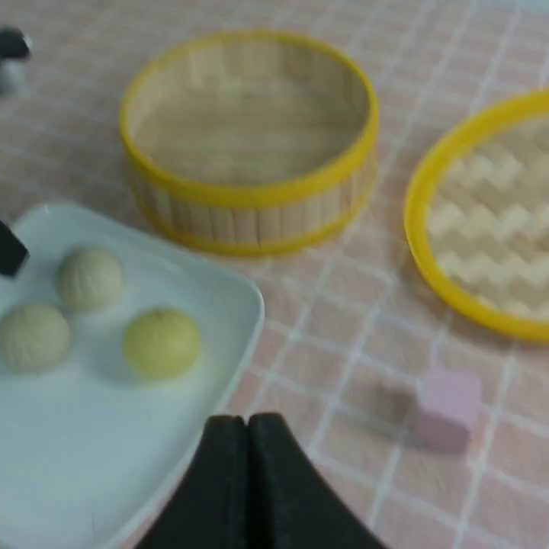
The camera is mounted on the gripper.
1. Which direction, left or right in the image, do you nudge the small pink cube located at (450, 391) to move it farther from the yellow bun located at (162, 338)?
right
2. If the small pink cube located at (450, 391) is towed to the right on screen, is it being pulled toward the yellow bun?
no
